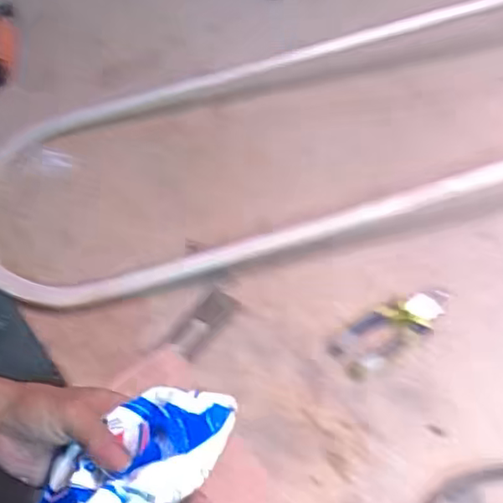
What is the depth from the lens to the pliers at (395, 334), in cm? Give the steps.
Edges: (343, 367), (445, 291)
Real size across the line of sight ≈ 14.9 cm
Size in the image = sqrt((445 - 343)^2 + (367 - 291)^2) = 127 px
Focal length ≈ 610 px
Depth = focal length * real size / size in the image = 610 * 14.9 / 127 = 71.6 cm
